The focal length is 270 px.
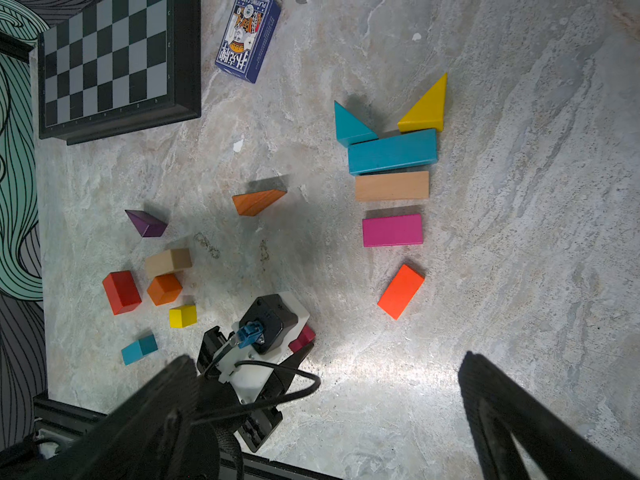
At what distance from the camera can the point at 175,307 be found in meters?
0.41

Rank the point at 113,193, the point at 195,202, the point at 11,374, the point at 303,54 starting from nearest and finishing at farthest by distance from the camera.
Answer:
the point at 303,54 → the point at 195,202 → the point at 113,193 → the point at 11,374

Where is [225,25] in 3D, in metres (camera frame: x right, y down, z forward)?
(-0.134, -0.282, 0.380)

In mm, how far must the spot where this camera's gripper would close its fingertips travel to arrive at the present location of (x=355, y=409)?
244

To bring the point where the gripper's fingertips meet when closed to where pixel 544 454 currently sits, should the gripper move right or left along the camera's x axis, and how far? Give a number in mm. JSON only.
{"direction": "right", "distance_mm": 49}

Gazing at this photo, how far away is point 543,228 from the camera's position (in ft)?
0.78

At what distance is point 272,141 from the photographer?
34.5 cm

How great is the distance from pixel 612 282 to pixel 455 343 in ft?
0.43

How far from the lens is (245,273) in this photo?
0.36 m

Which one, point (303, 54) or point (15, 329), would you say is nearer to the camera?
point (303, 54)

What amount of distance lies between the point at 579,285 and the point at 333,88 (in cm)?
29.9

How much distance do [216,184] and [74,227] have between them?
13.66 inches

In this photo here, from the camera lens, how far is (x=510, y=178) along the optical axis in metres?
0.25

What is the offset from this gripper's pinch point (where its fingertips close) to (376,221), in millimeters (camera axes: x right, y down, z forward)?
(56, -67, 183)

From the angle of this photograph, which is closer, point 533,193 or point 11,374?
point 533,193

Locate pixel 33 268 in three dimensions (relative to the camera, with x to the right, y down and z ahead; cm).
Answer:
(-65.5, 6.1, 62.9)

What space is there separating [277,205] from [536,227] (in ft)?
0.89

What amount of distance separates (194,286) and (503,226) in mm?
388

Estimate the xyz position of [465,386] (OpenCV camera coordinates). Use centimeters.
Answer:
(5.1, 4.8, 9.5)

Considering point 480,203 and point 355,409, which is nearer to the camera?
point 480,203

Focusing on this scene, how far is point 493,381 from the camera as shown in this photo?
0.264ft

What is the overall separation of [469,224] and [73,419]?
744 millimetres

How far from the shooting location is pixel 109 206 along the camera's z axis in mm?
474

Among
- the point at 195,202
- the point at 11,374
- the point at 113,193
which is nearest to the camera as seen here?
the point at 195,202

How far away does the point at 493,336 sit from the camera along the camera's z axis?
9.88 inches

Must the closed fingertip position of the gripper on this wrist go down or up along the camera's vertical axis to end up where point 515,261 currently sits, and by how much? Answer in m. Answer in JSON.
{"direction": "up", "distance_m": 0.031}

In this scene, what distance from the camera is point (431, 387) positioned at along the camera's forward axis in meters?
0.27
